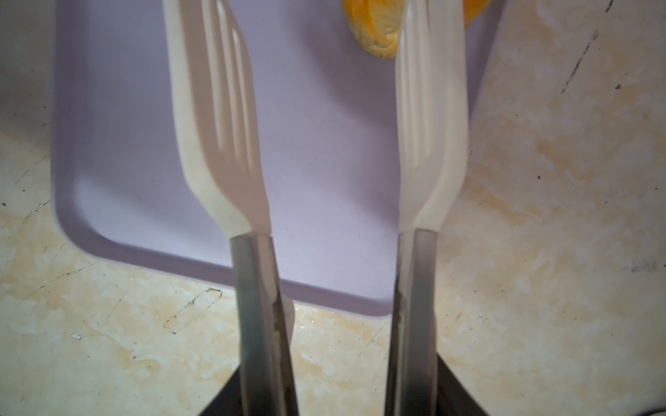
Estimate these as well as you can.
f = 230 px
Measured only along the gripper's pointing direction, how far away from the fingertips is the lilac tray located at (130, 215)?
around 9.0 centimetres
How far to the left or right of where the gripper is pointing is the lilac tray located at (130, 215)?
15.2 centimetres to the left
